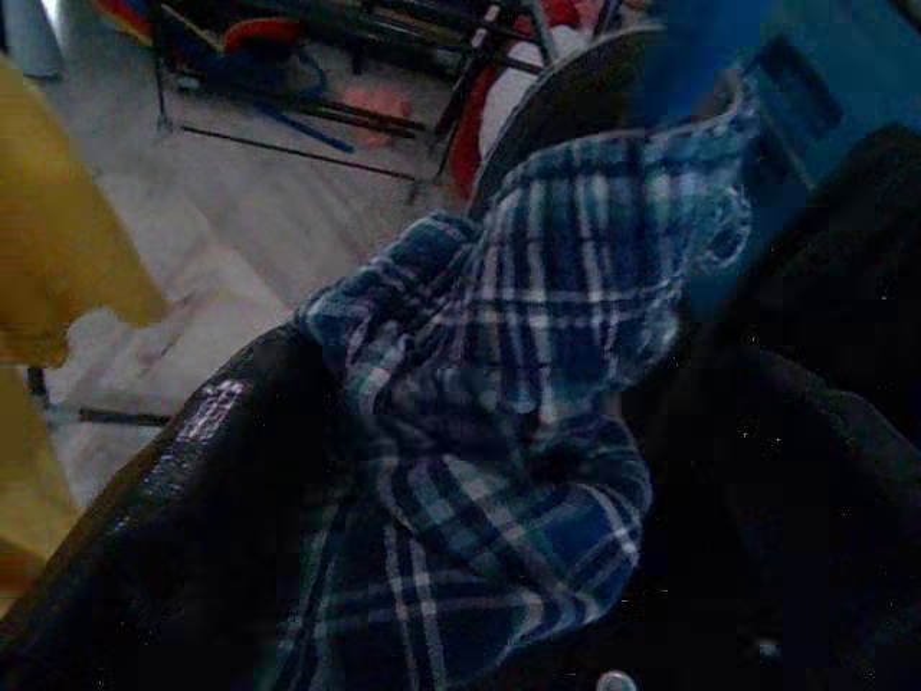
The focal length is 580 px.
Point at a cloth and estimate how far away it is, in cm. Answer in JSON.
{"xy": [475, 533], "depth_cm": 7.5}
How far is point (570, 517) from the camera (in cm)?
7.5
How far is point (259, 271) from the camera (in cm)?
91.8
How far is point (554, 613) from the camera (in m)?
0.074
